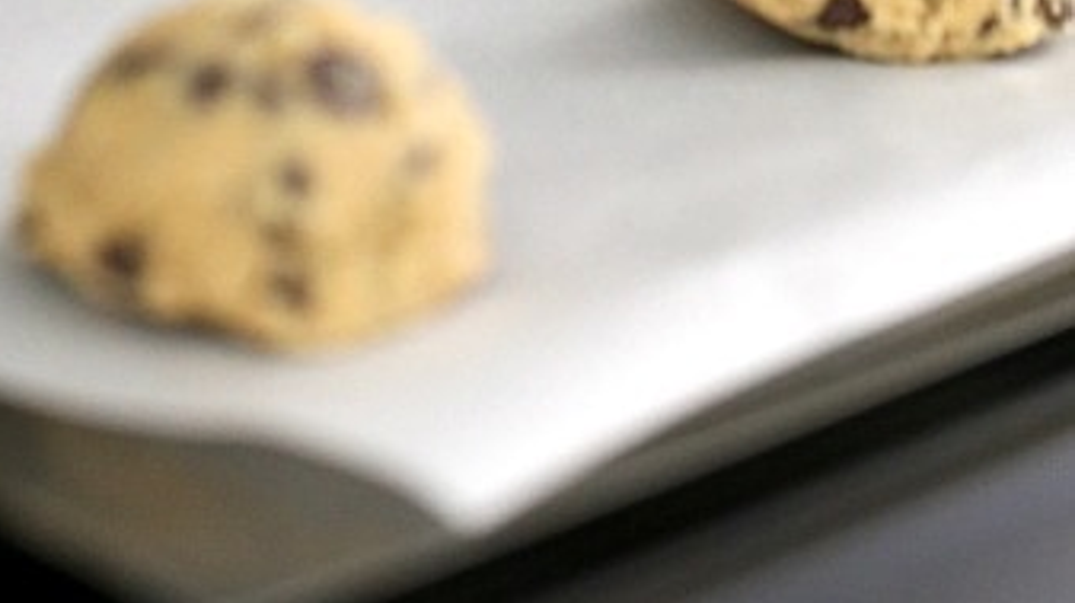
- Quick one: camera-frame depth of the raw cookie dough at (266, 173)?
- 798 millimeters
